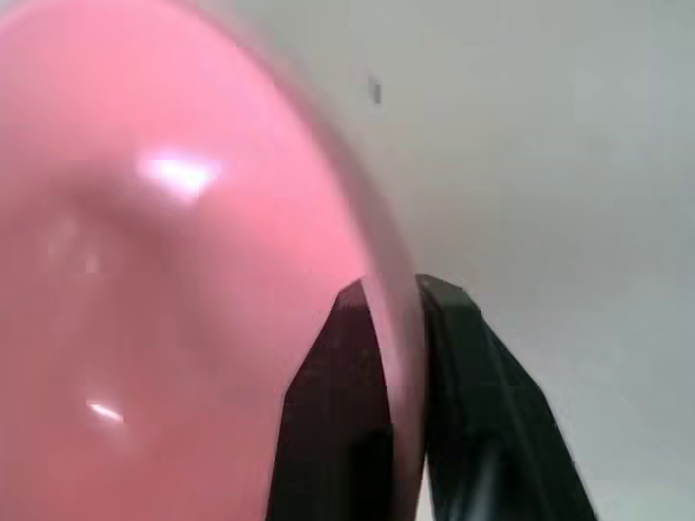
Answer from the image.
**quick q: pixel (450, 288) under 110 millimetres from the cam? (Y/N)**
Y

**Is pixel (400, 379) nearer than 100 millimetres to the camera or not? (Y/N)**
Y

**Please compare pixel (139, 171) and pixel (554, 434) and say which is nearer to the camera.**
pixel (554, 434)

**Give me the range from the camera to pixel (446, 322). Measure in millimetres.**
68 millimetres

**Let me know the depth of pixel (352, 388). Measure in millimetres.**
61 millimetres

